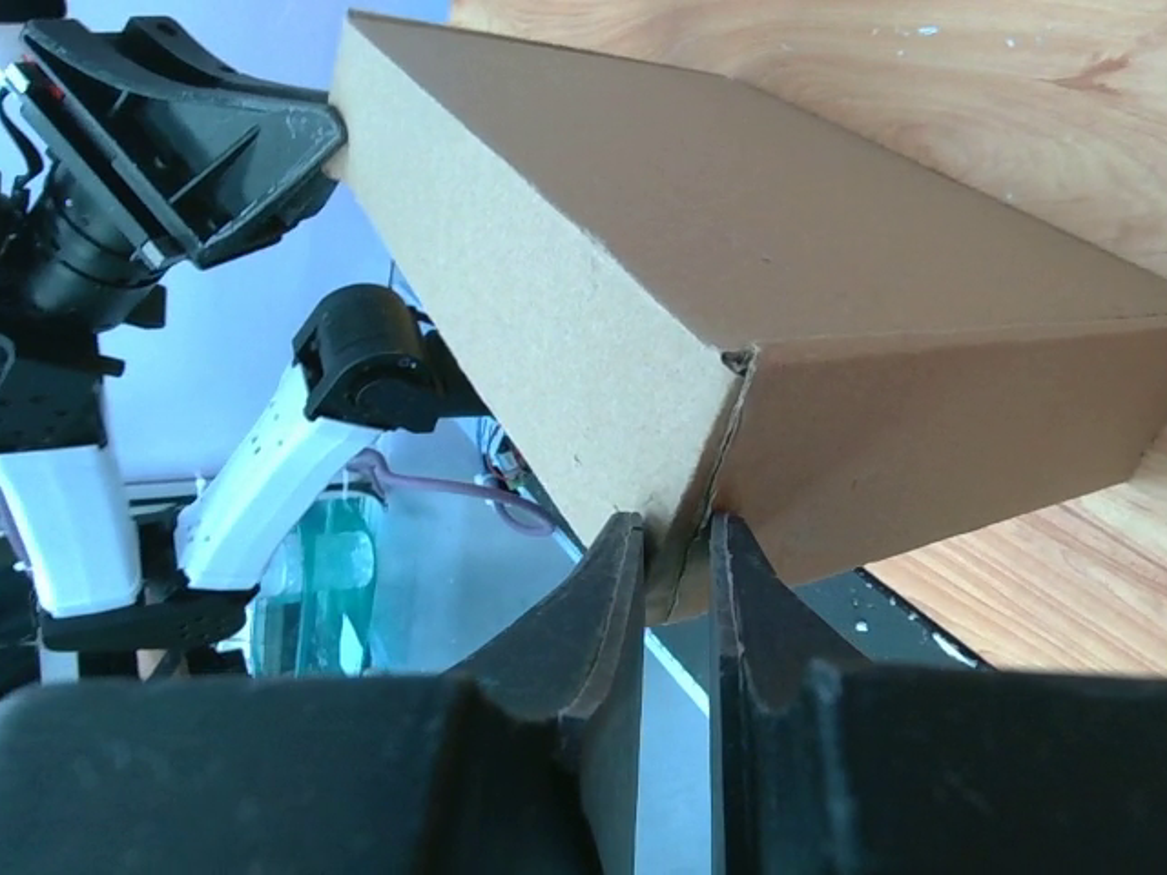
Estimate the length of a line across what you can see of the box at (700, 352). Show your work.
Real size ≈ 24.5 cm
Opposite edges: (352, 189), (1032, 508)
Size in pixels = √((1032 - 352)² + (508 - 189)²) = 751 px
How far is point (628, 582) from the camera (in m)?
0.10
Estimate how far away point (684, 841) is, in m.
0.45
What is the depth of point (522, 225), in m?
0.17
